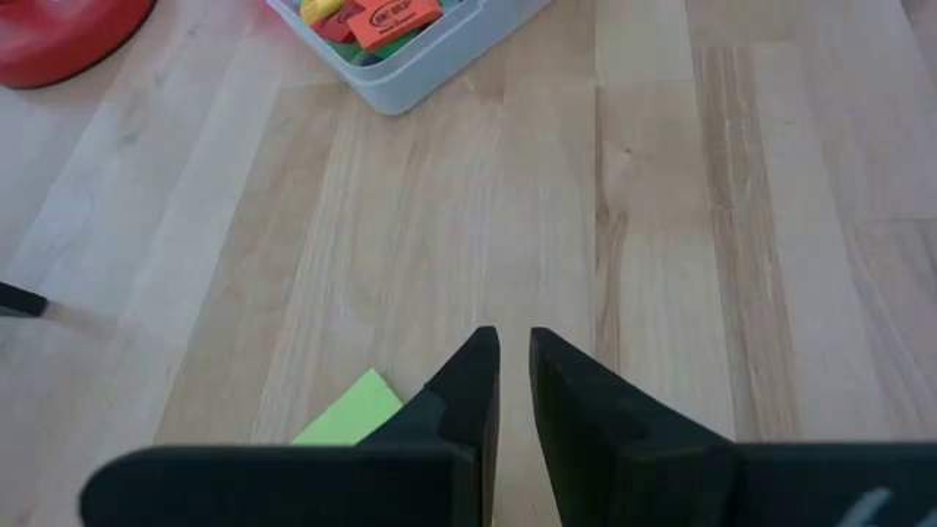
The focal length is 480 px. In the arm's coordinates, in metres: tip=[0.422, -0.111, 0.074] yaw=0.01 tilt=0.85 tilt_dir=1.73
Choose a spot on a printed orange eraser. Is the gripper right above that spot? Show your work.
Printed orange eraser: at (378, 22)
Where the gripper would land: (534, 415)
Error right in the picture ≈ -0.069 m
Error up in the picture ≈ 0.202 m
Picture right, in the arm's axes = (cos(yaw), sin(yaw)) = (cos(0.01), sin(0.01)) = (1.000, 0.010)
Picture up, in the arm's axes = (-sin(yaw), cos(yaw)) = (-0.010, 1.000)
Move = error right × picture right + error up × picture up = -0.069 × (1.000, 0.010) + 0.202 × (-0.010, 1.000) = (-0.071, 0.201) m
Target = tip + move = (0.422, -0.111) + (-0.071, 0.201) = (0.351, 0.090) m
Length of the move = √((-0.071)² + 0.201²) = 0.213 m
Lined up (within 0.02 m)? 0.213 ≥ 0.02, so no
